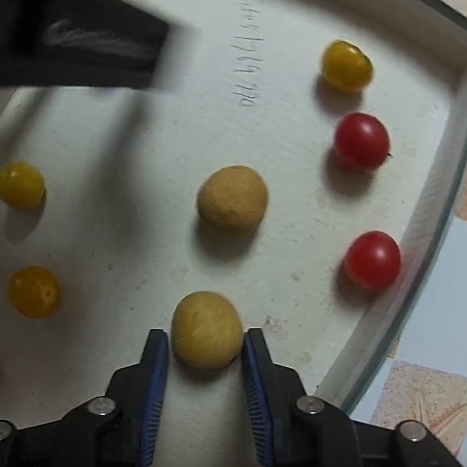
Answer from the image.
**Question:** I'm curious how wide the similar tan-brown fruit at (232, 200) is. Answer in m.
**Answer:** Close to 0.024 m.

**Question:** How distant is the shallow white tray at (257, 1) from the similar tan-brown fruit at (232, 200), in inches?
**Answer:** Close to 4.5 in.

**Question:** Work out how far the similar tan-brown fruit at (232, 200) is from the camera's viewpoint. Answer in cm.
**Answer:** Close to 11.1 cm.

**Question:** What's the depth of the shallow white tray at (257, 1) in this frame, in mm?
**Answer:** 138 mm from the camera.

